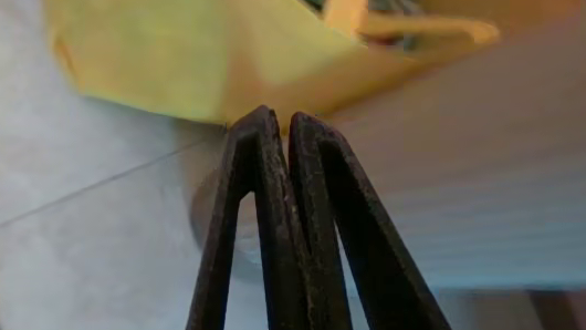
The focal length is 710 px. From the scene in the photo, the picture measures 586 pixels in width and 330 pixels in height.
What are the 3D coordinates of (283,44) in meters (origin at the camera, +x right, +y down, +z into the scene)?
(-0.007, -0.076, 0.449)

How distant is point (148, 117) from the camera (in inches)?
26.93

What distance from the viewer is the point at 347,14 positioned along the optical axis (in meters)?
0.402

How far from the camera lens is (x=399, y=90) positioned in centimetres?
42.8

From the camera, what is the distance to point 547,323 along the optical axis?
876 millimetres

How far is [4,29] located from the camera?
0.630m

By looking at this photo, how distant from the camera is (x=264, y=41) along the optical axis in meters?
0.467

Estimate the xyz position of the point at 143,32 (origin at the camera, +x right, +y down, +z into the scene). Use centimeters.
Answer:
(-12.3, -10.8, 56.9)

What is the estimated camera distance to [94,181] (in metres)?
0.649

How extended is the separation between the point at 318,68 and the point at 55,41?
1.005ft

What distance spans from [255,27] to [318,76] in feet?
0.173

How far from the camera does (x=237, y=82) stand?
56.1cm

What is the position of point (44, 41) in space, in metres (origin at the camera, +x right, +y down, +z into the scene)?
(-0.235, -0.117, 0.646)

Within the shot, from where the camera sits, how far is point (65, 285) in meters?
0.621
